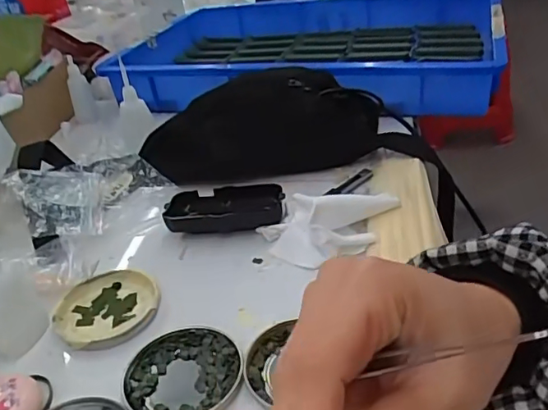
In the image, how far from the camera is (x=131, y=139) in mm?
716

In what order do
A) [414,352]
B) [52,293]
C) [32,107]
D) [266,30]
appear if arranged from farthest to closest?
[266,30] → [32,107] → [52,293] → [414,352]

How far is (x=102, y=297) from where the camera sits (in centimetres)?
44.0

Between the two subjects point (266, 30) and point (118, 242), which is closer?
point (118, 242)

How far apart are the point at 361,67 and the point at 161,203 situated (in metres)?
0.299

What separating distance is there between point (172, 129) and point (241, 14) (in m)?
0.476

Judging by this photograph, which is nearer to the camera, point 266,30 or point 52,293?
point 52,293

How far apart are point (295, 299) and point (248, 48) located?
66.0 cm

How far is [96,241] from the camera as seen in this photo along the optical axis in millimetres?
503

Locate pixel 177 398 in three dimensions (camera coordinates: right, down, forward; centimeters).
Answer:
(-6.3, 12.7, 34.8)

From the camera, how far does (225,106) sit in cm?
57.2

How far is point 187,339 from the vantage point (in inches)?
15.11

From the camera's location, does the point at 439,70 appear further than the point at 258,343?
Yes

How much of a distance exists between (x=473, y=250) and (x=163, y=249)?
306mm

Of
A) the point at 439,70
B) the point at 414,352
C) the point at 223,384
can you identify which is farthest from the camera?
the point at 439,70

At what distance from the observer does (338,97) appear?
0.594 m

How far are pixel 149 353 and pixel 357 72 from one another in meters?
0.423

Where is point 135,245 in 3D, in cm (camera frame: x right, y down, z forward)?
(-12.9, 3.8, 49.7)

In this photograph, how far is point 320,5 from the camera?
0.921 meters

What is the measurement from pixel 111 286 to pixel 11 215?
0.522 ft

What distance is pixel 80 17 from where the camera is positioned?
144.6 cm

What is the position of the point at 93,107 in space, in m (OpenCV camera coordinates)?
(-0.276, -0.150, 0.815)

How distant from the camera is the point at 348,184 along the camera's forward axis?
1.779 ft
